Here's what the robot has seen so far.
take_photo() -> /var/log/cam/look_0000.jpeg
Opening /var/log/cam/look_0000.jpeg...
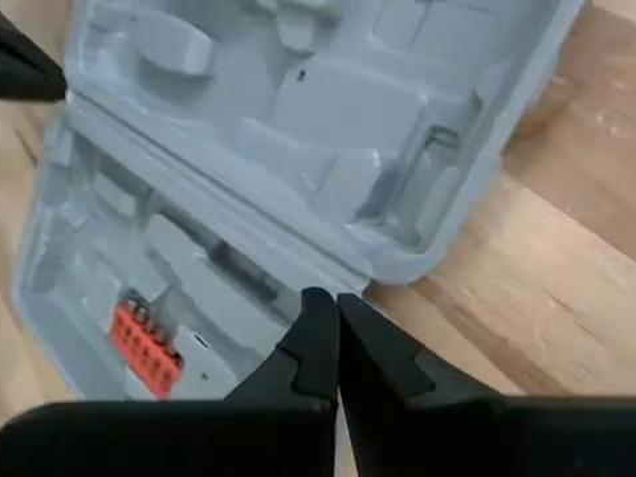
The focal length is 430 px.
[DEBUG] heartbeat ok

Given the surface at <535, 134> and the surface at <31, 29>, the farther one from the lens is the surface at <31, 29>.
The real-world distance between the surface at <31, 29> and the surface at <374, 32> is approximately 10.2 inches.
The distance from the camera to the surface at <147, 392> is 7.5 inches.
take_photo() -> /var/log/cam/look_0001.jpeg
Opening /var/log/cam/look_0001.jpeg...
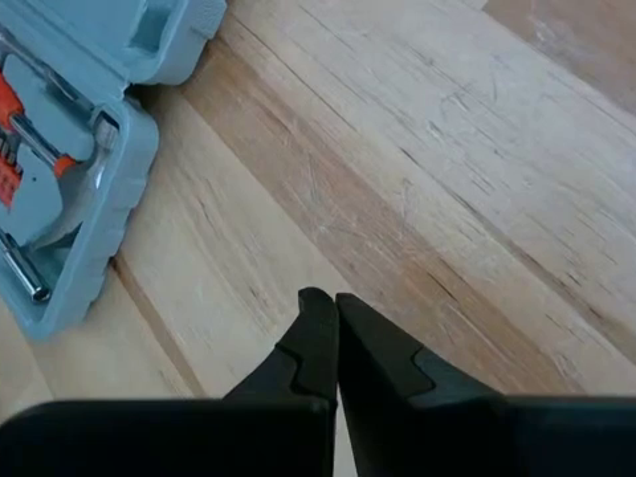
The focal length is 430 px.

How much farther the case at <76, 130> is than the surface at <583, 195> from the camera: 2.1 inches.
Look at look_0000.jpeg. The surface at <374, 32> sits 5.1 inches from the camera.
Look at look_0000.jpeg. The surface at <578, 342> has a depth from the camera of 4.5 inches.
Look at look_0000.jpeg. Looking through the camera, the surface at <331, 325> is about 3.3 inches away.
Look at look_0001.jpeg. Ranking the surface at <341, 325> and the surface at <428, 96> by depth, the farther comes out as the surface at <428, 96>.
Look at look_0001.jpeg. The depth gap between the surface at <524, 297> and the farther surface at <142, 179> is 2.2 inches.
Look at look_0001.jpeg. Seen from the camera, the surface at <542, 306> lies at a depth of 4.7 inches.
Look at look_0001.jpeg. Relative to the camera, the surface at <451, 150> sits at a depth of 5.1 inches.
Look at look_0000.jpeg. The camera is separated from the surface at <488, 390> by 2.4 inches.
